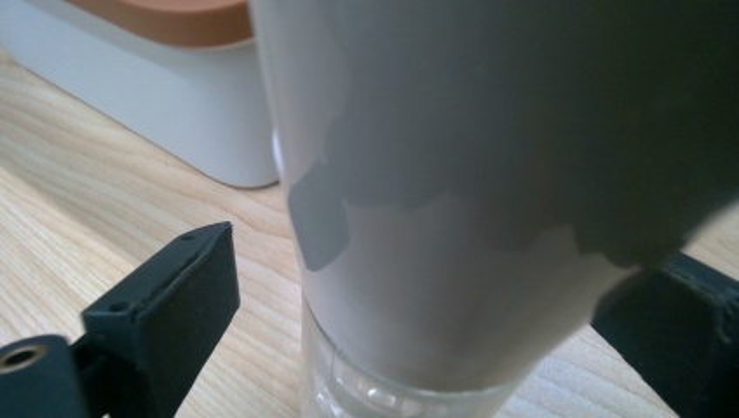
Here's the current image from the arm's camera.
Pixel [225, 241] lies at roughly 8.6 cm from the camera.
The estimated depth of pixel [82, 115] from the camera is 22.9 cm.
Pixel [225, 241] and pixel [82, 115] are 21.2 cm apart.
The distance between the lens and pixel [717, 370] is 6.1 cm.
